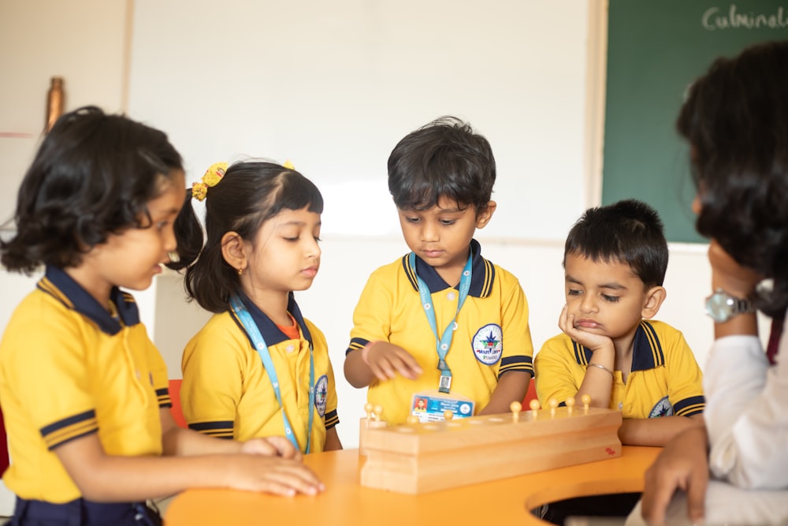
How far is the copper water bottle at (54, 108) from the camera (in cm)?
407.4
